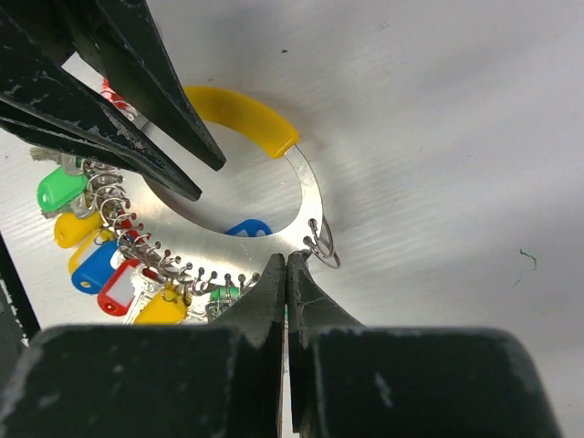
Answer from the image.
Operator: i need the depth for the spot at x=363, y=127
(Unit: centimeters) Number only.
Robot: 17.3
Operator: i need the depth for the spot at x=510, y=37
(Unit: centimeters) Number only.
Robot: 15.1
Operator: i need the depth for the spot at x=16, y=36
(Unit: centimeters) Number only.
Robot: 8.9
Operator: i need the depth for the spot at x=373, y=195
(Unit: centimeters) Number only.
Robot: 17.7
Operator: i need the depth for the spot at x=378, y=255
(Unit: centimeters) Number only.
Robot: 18.0
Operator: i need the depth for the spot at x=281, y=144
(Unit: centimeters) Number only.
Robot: 16.8
